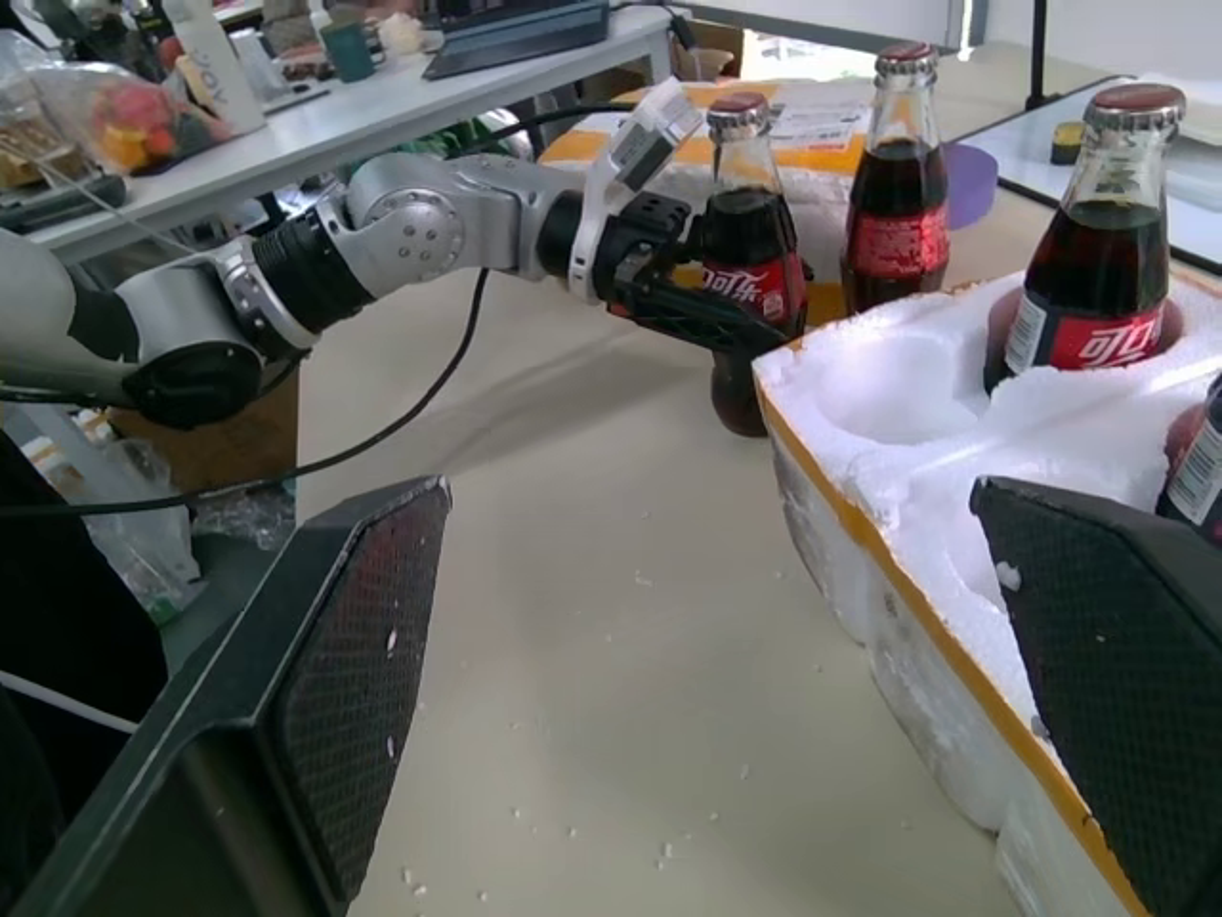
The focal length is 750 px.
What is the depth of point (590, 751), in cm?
30.5
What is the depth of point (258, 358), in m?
0.411
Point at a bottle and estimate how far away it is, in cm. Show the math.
Position in the image: (898, 243)
Endpoints: (856, 178), (946, 178)
Span in pixels = 946 − 856 = 90 px
Physical span ≈ 4.4 cm
Depth = focal length × physical span ÷ span in pixels = 750 × 4.4 ÷ 90 = 36.7 cm
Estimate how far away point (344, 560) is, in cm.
7.0
